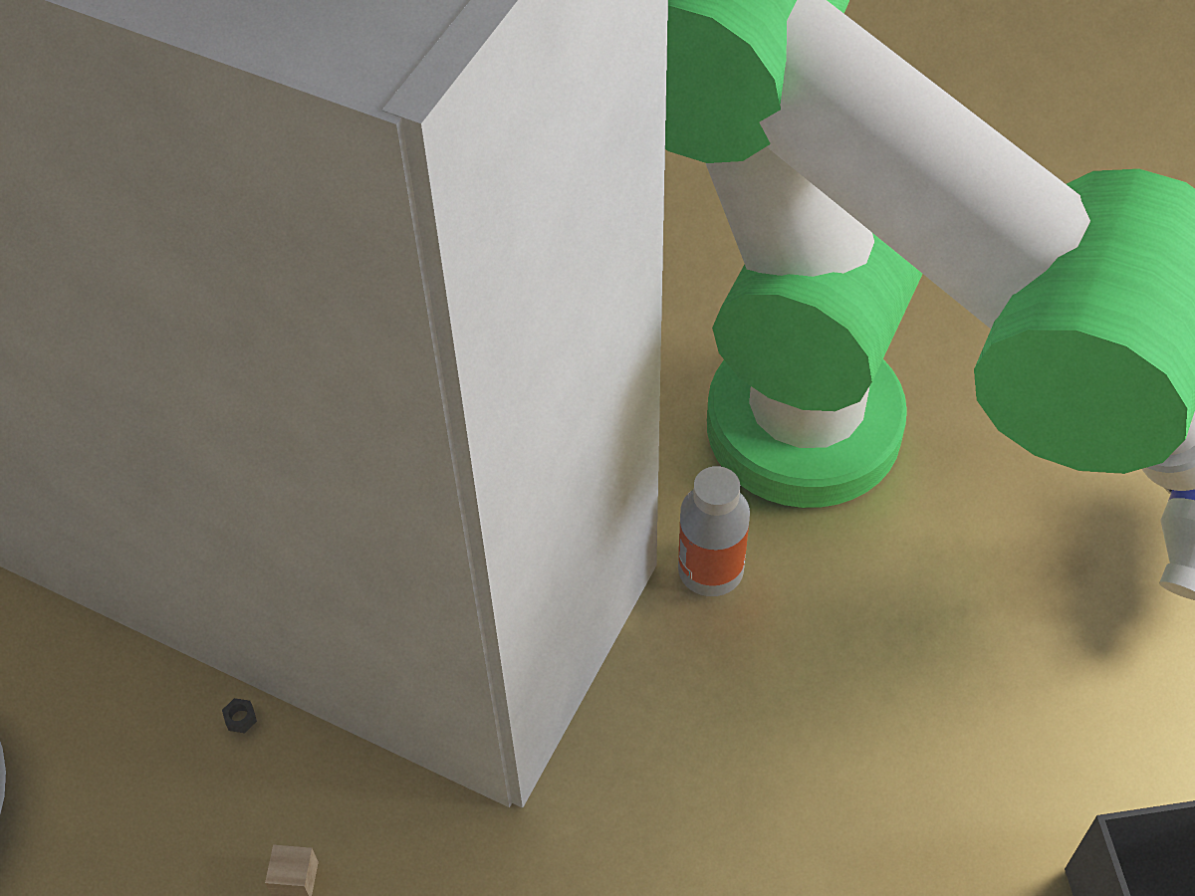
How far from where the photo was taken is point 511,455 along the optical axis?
0.770 meters

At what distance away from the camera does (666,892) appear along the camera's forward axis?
1.015 meters

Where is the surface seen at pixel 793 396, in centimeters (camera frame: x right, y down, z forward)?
(13.0, -3.4, 108.6)

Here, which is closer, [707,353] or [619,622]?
[619,622]

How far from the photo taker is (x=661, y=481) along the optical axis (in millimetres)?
1189

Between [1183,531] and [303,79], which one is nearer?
[303,79]

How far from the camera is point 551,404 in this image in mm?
797

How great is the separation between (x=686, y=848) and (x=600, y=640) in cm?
14.5

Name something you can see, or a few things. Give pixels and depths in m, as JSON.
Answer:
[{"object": "nut", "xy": [236, 708], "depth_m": 1.087}]

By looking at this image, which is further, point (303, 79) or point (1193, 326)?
point (1193, 326)

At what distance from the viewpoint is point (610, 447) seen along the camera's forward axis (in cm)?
92.5

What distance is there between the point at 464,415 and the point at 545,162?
112mm

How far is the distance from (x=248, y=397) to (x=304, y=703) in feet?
1.202

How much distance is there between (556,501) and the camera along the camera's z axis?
0.865 meters

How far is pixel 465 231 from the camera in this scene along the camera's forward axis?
2.043 feet

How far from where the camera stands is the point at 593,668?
1085mm

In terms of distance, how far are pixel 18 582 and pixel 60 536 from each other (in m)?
0.127

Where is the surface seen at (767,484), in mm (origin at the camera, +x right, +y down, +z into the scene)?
(120, 26, 1158)
